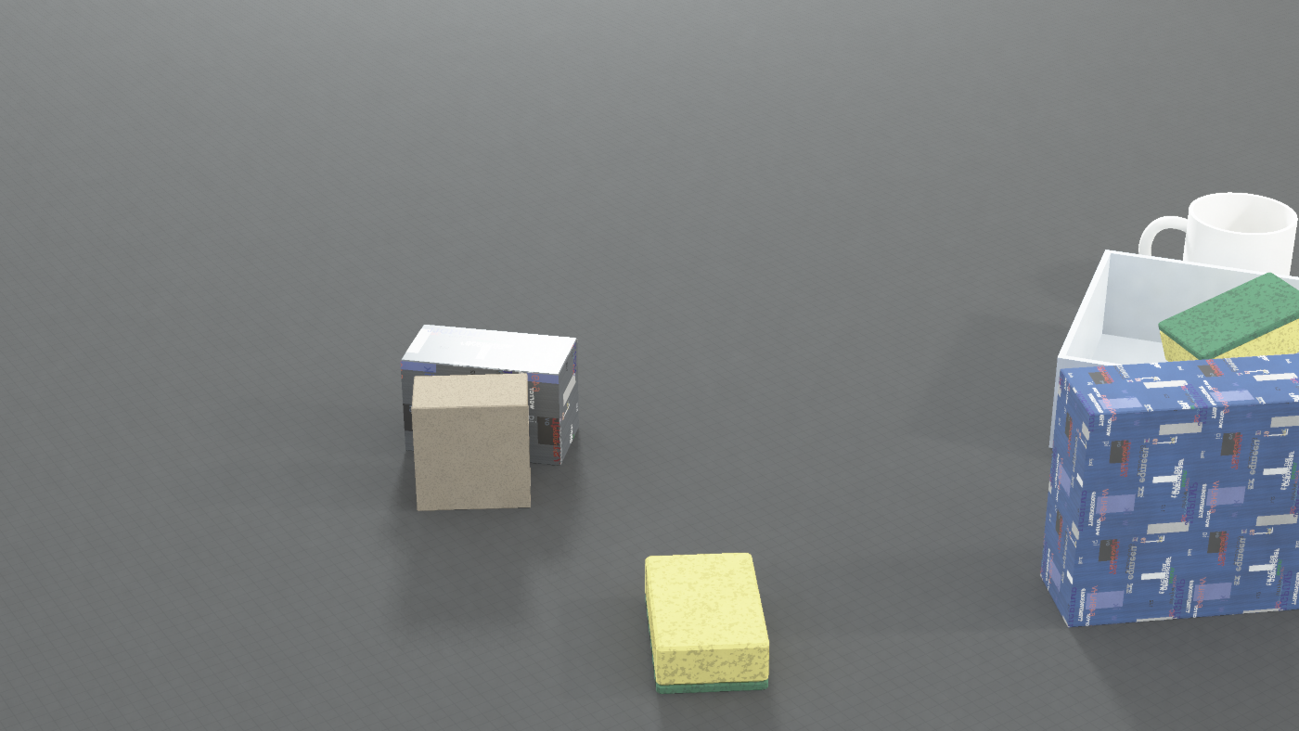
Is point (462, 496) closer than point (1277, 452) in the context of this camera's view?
No

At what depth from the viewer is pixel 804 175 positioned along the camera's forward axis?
2096 mm

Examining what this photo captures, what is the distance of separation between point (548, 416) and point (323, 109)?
2.532 ft

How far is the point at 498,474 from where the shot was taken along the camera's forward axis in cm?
154.3

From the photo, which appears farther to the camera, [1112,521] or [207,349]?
[207,349]

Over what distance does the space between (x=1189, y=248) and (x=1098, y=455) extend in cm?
48.9

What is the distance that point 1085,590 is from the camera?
1.412 meters

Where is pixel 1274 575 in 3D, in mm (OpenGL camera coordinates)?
(404, -136, -1427)

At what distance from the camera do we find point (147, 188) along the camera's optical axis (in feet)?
6.789

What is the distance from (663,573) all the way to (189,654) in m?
0.305

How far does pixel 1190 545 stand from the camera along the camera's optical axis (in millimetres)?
1407

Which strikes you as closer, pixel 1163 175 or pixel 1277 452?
pixel 1277 452

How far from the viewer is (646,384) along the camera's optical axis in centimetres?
172.2

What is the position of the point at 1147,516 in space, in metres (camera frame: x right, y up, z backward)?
(0.314, -0.095, -1.392)

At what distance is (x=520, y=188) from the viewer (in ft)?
6.786

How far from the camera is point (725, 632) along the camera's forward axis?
4.462 feet

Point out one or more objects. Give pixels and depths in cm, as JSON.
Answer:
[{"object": "box", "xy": [471, 442], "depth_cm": 153.0}]

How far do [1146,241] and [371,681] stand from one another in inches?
31.36
